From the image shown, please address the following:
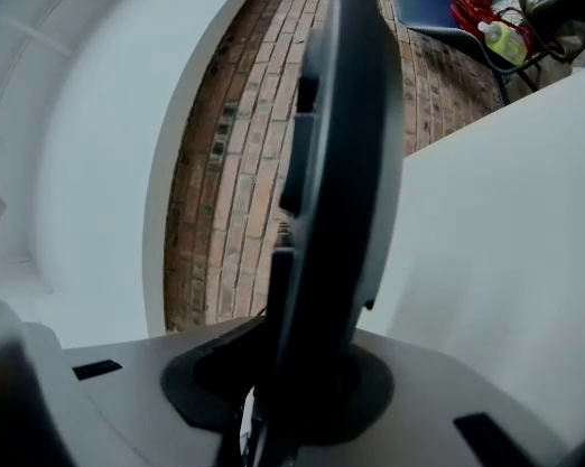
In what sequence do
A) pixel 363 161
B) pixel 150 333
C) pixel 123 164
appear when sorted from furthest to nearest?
1. pixel 150 333
2. pixel 123 164
3. pixel 363 161

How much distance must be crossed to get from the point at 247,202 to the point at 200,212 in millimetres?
196

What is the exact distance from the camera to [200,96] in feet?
1.837

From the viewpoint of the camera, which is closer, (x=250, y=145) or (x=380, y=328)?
(x=380, y=328)

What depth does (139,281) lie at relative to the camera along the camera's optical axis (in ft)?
1.503

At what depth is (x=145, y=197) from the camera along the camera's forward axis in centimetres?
43.0

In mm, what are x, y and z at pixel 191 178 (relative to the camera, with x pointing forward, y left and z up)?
(593, 396, 218)

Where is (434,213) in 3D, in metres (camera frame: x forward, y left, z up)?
(0.358, -0.347, 0.049)

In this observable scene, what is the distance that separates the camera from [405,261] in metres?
0.439

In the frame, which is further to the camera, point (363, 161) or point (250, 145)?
point (250, 145)

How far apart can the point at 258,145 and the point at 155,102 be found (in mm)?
409

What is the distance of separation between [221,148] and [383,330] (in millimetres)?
826

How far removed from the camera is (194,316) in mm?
648

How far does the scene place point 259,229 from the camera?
59.7 centimetres

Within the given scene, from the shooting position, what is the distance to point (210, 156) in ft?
1.915

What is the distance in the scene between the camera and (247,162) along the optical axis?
581mm

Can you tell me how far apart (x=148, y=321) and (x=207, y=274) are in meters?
0.312

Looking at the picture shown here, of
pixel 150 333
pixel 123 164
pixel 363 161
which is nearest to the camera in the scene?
pixel 363 161

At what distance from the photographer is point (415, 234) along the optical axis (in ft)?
1.374

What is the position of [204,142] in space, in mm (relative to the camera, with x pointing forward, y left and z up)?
(579, 341, 360)

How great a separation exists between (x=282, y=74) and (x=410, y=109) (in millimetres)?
530

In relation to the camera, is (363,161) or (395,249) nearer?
(363,161)

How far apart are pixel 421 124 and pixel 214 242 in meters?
0.941
